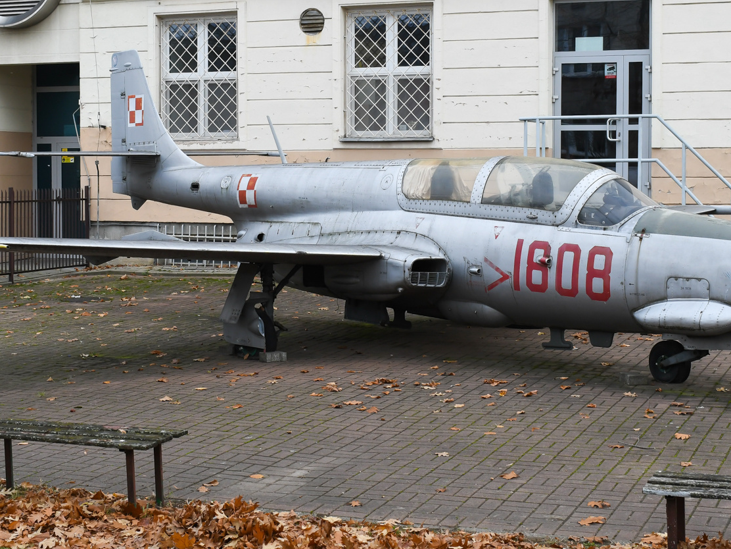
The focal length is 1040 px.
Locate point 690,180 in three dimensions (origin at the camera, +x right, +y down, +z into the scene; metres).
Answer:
(5.20, -1.51, 16.50)

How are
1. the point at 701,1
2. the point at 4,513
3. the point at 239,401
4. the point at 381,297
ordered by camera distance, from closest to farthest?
the point at 4,513, the point at 239,401, the point at 381,297, the point at 701,1

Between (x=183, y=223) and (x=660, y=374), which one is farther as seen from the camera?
(x=183, y=223)

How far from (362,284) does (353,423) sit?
2.95 metres

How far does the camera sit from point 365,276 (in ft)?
35.6

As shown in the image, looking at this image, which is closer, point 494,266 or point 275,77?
point 494,266

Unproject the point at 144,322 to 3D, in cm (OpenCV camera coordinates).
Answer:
(-292, 63, 1381)

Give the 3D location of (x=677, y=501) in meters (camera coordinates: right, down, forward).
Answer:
(1.49, 1.09, 4.98)

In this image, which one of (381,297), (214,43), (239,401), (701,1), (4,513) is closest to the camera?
(4,513)

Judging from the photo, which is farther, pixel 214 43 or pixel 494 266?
pixel 214 43

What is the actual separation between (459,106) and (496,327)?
793 centimetres

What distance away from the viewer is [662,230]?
915 cm

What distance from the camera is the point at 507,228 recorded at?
10.1 meters

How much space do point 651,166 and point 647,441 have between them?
33.3ft

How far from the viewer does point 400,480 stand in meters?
6.57

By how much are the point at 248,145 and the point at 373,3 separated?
11.3 feet

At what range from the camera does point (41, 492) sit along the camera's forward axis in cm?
634

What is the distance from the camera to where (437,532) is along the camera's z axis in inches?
218

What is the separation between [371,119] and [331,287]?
7.71m

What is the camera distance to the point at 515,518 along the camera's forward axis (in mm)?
5807

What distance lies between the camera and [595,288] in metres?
9.36

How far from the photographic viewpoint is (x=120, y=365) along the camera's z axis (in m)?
10.8

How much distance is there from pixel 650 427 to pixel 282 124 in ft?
40.0
